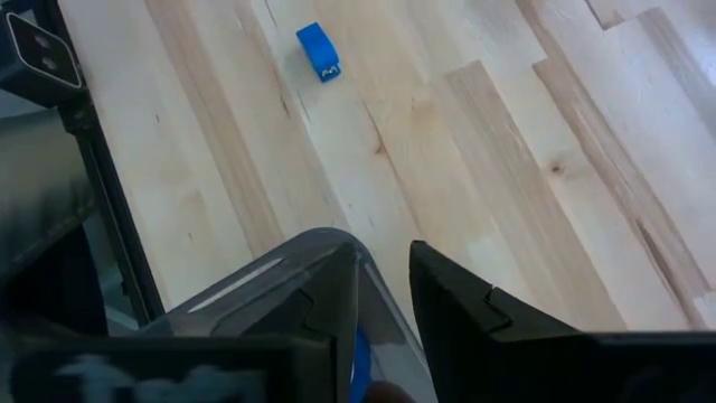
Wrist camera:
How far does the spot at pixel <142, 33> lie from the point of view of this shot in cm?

Close to 27.8 centimetres.

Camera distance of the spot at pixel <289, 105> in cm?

26.2 centimetres.

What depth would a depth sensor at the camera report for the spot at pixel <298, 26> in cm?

27.0 centimetres.

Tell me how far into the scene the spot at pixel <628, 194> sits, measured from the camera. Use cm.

I'd say 23.5 centimetres.

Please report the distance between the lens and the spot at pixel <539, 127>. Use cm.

Maybe 24.7 centimetres.

